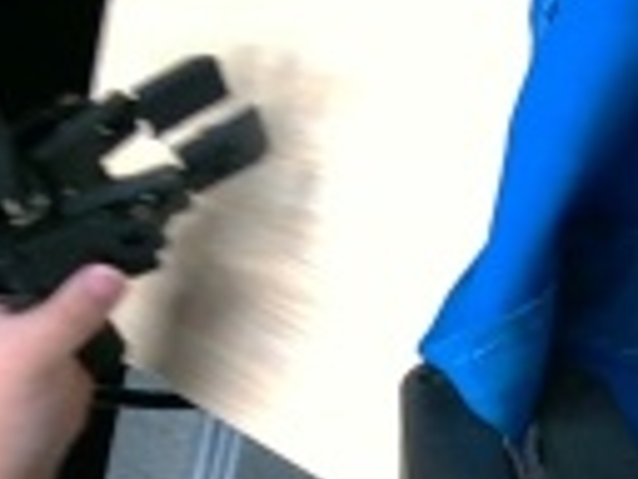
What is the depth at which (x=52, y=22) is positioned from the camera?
124.6 centimetres

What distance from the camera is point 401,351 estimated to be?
420 mm

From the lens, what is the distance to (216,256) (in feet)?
1.74

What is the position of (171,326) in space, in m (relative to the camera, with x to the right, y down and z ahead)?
(-0.074, 0.045, 0.557)

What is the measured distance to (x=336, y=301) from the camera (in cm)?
45.6

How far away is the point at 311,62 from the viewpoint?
0.49 m

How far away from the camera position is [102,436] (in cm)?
147.6

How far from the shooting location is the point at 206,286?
1.756 feet

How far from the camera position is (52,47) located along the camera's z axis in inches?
49.37

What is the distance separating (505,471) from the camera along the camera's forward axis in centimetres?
8.7

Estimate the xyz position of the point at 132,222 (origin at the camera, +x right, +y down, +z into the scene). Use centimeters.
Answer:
(-7.1, -0.6, 42.8)

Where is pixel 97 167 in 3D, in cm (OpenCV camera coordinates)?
(-9.4, -2.9, 47.9)
